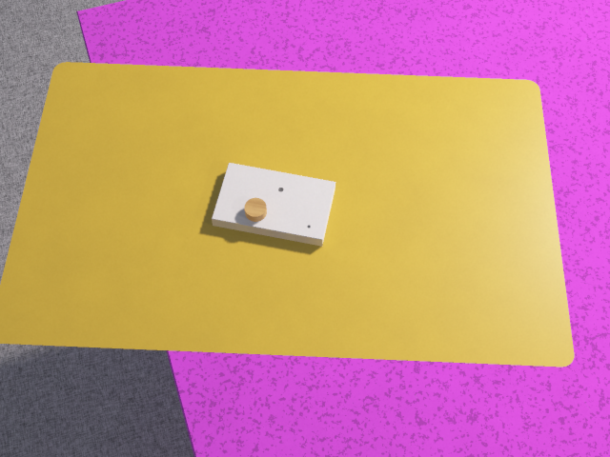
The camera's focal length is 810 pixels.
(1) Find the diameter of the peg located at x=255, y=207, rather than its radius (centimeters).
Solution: 2.5 cm
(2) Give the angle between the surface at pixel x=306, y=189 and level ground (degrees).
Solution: 0°
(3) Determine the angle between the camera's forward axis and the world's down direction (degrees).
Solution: 29°
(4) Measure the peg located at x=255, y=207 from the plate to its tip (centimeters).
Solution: 1.2 cm
